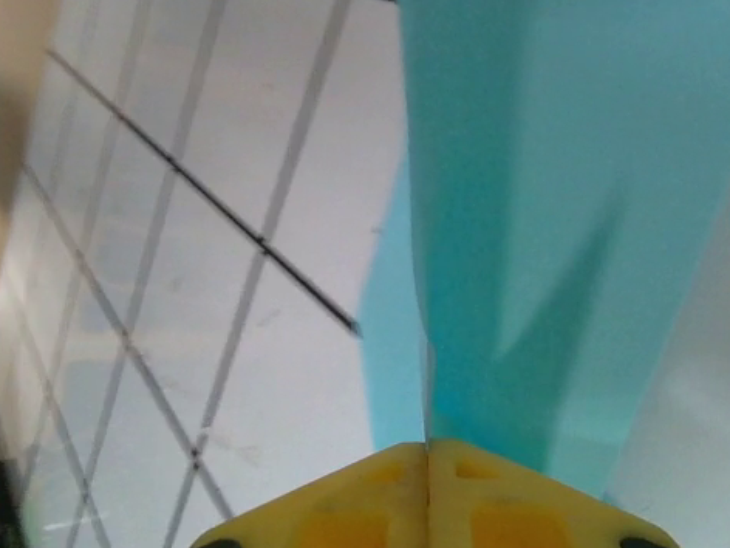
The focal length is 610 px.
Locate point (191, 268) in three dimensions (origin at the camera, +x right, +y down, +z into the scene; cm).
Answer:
(-7.9, -0.3, 28.7)

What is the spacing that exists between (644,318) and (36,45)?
62.8 cm

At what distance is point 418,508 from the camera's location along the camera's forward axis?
0.231 feet

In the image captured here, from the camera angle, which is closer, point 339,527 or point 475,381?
point 339,527

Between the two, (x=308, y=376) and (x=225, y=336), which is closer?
(x=308, y=376)

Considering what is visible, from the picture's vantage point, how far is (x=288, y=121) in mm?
233

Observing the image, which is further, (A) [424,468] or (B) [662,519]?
(B) [662,519]

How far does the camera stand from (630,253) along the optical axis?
123 millimetres

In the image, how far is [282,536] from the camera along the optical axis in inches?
2.65

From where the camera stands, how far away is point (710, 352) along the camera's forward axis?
0.113 m

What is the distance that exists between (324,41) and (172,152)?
12.6 cm

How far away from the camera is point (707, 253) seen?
114mm

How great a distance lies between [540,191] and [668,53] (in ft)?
0.126

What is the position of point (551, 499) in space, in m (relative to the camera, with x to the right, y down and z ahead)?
(0.022, 0.026, 0.071)

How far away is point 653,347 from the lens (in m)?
0.122

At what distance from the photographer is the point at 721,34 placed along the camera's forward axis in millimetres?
111

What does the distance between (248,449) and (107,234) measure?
19.6 centimetres

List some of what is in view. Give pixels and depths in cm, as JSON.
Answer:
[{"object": "paper", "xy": [568, 180], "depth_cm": 13.1}]
